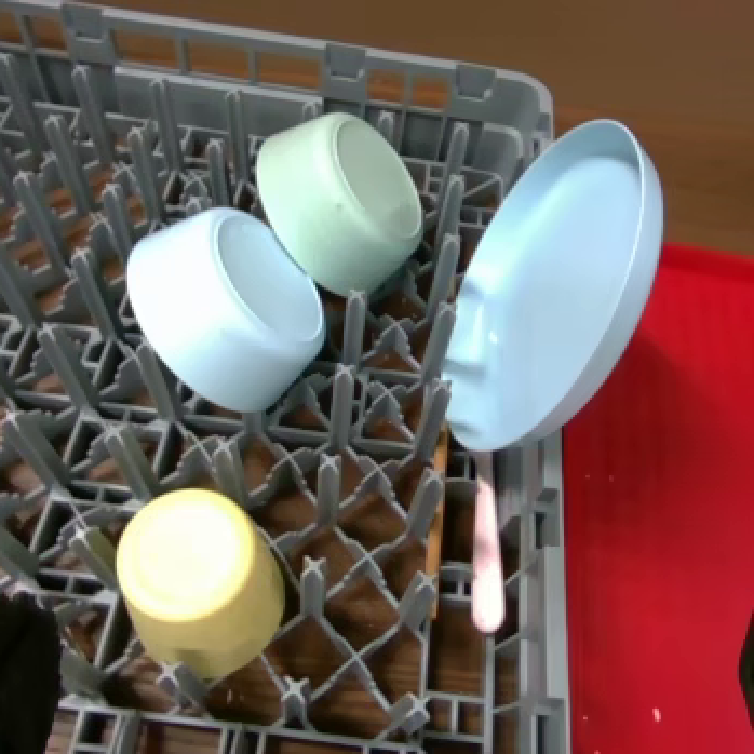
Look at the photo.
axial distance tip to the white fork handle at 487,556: 242 mm
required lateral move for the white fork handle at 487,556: Right
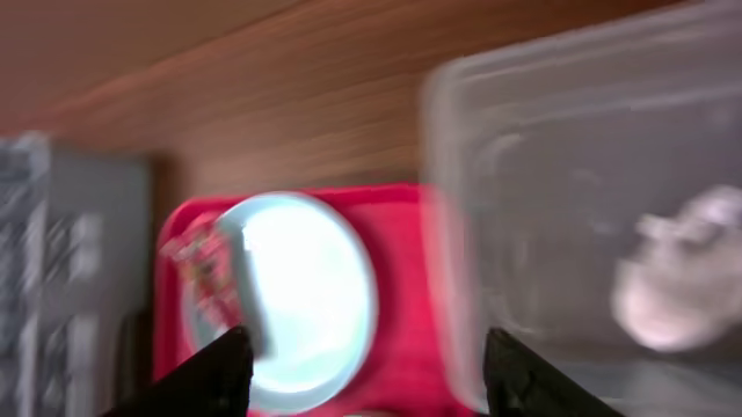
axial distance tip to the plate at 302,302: 190 mm
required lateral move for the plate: Left
